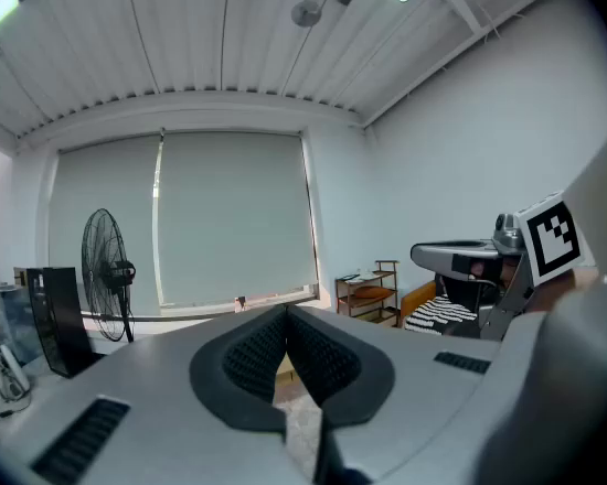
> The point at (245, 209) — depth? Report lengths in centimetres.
around 186.6 cm
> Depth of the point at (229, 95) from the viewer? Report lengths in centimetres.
around 145.2 cm
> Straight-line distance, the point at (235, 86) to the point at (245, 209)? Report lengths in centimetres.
around 158.6 cm
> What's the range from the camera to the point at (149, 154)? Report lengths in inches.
around 53.5 in
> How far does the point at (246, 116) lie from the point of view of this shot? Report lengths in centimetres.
around 170.3 cm
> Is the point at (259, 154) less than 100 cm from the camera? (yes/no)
no
